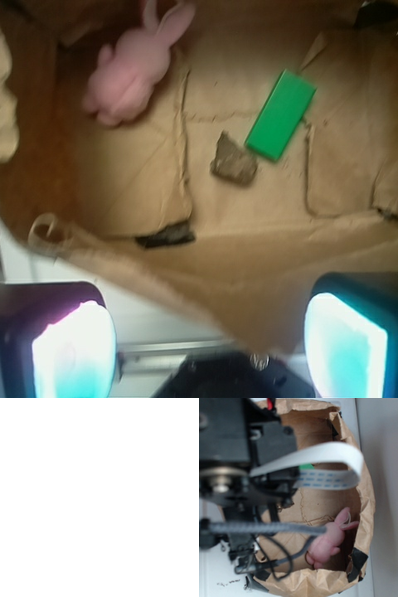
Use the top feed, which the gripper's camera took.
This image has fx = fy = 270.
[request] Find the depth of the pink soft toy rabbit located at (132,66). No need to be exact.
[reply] About 18 centimeters.
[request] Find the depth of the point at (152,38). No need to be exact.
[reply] About 18 centimeters.
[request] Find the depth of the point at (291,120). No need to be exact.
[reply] About 21 centimeters.
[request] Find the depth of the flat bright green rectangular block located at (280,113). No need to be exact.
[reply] About 21 centimeters.
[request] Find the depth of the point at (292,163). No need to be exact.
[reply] About 22 centimeters.
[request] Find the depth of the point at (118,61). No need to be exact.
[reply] About 18 centimeters.
